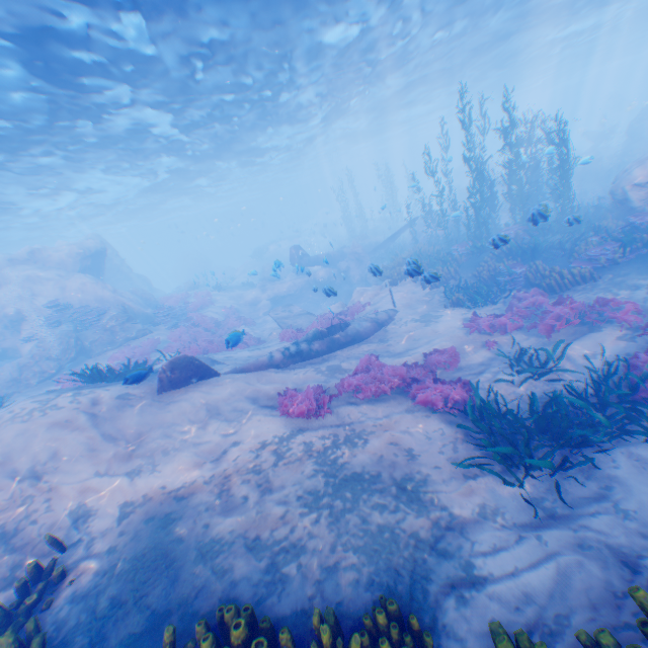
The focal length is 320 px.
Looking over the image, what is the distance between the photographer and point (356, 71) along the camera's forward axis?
68.3 feet

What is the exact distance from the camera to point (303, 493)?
6.17 metres

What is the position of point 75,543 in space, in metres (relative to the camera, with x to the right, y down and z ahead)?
(-4.56, 4.03, 5.95)

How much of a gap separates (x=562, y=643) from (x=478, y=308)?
11201mm

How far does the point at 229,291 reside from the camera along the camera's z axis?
98.7ft

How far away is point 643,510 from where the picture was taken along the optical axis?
4.91 metres

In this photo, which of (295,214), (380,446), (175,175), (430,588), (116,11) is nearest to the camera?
(430,588)

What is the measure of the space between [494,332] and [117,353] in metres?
17.3

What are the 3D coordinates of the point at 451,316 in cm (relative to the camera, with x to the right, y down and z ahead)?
(521, -31, 1329)

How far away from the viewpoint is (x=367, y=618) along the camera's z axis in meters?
3.91

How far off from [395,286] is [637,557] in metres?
14.3

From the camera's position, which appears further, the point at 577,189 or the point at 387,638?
the point at 577,189

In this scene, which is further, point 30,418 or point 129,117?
point 129,117

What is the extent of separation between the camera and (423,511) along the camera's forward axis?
18.4ft

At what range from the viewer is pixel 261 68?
1631 cm

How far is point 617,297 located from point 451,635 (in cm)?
995

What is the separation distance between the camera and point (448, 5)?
1628 centimetres

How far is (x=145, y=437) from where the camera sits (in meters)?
7.90

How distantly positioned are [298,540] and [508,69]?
4612 centimetres

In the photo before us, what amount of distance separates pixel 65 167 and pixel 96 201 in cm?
1277

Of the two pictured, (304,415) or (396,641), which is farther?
(304,415)

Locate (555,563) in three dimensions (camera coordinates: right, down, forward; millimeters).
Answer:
(3219, 3332, 4508)

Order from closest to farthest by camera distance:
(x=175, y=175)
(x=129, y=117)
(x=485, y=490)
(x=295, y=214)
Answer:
1. (x=485, y=490)
2. (x=129, y=117)
3. (x=175, y=175)
4. (x=295, y=214)
